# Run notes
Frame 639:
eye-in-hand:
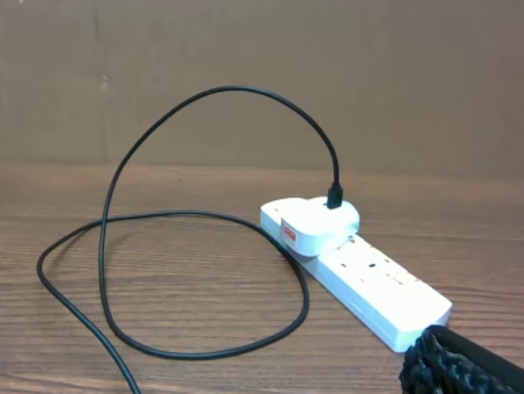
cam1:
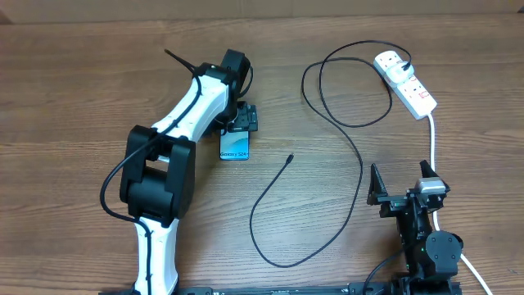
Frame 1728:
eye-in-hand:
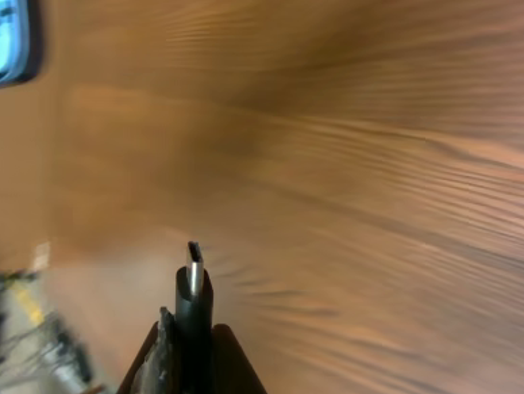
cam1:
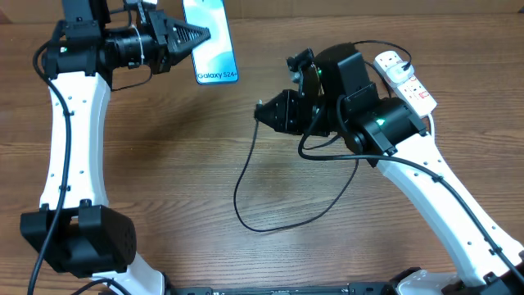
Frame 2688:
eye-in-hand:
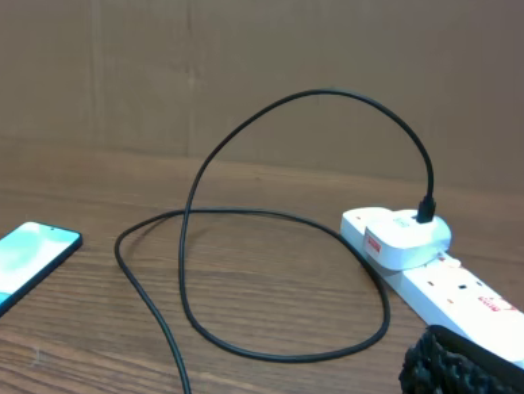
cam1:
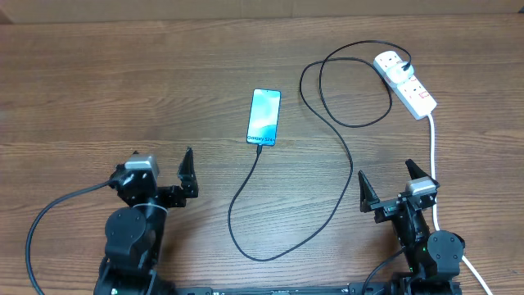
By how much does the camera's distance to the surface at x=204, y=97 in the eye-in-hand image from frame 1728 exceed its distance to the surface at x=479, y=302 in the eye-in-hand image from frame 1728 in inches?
8 in behind.

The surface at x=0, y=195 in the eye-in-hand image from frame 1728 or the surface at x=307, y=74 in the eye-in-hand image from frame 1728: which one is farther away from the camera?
The more distant is the surface at x=0, y=195 in the eye-in-hand image from frame 1728.

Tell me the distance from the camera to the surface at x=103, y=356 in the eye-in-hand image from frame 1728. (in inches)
About 26 in.

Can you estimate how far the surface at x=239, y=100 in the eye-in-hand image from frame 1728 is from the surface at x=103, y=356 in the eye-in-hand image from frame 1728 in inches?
My estimate is 18 in.

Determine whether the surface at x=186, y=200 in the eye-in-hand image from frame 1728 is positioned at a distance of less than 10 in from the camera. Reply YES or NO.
NO

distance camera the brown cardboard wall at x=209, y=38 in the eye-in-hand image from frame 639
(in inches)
About 22 in from the camera.

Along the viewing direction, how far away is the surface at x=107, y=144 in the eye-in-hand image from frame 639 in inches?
The surface at x=107, y=144 in the eye-in-hand image from frame 639 sits about 24 in away.

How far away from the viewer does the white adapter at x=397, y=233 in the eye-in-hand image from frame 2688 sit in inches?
It's roughly 16 in from the lens.

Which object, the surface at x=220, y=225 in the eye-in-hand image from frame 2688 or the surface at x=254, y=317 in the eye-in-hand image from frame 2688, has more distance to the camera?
The farther one is the surface at x=220, y=225 in the eye-in-hand image from frame 2688.

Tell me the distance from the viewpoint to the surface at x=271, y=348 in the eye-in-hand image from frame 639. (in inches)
Close to 13 in.

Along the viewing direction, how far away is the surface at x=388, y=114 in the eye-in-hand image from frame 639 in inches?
It's 24 in away.

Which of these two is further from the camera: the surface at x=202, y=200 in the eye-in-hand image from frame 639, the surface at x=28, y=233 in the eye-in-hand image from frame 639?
The surface at x=202, y=200 in the eye-in-hand image from frame 639 is farther.

